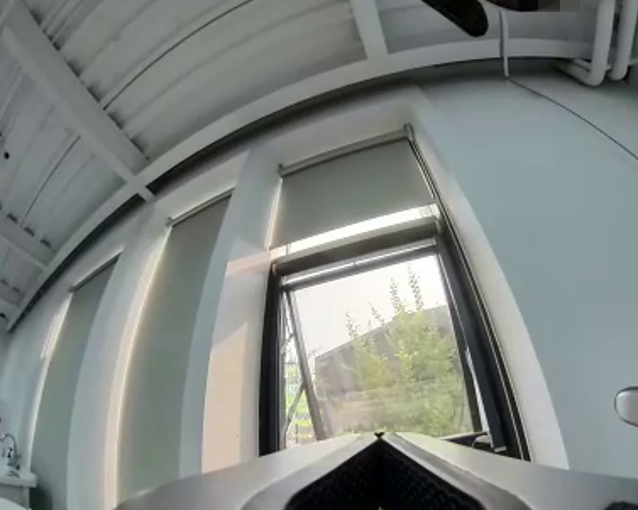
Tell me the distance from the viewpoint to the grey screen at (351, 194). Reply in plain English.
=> Looking through the camera, the grey screen at (351, 194) is about 115 cm away.
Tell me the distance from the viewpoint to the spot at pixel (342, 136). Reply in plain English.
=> Looking through the camera, the spot at pixel (342, 136) is about 133 cm away.
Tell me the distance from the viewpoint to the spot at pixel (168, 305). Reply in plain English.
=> Looking through the camera, the spot at pixel (168, 305) is about 127 cm away.
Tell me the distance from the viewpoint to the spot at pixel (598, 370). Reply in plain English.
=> Looking through the camera, the spot at pixel (598, 370) is about 25 cm away.
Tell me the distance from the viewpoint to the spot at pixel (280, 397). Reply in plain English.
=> Looking through the camera, the spot at pixel (280, 397) is about 79 cm away.
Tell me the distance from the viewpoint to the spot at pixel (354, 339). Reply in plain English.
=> Looking through the camera, the spot at pixel (354, 339) is about 99 cm away.
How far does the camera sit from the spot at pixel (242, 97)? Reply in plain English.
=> Looking through the camera, the spot at pixel (242, 97) is about 145 cm away.
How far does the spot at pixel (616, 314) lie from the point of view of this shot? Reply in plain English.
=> From the lens, the spot at pixel (616, 314) is about 28 cm away.
